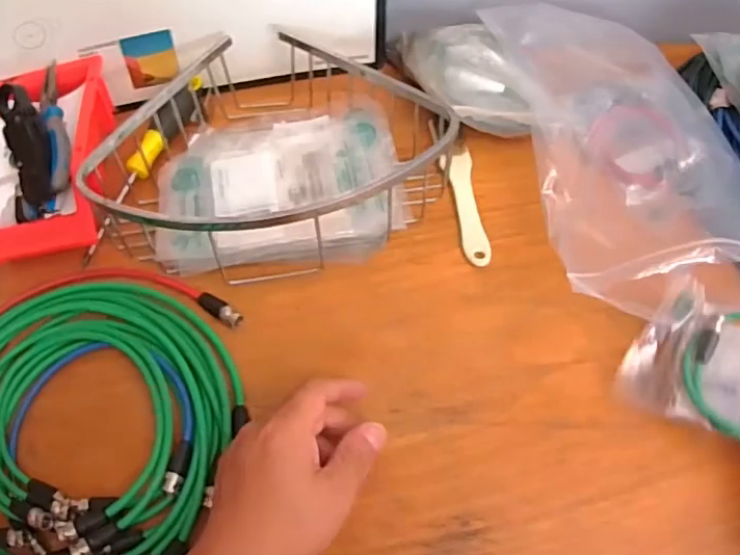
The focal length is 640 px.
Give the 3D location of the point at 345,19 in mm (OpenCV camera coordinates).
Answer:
(-26, -238, 558)

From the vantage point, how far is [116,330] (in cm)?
45.9

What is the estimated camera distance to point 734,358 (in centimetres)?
41.1

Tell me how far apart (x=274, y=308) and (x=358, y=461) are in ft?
0.487

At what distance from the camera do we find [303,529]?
341 millimetres

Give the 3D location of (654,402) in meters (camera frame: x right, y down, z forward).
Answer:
(0.198, 0.089, 0.412)

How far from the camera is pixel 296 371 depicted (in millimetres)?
458

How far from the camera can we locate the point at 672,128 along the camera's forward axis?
1.738 ft

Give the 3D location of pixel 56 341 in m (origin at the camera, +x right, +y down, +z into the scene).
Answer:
(-0.249, 0.050, 0.459)

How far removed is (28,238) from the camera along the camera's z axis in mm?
475

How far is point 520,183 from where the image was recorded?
53.3 centimetres

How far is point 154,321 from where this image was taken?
0.462m

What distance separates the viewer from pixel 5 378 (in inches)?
17.54
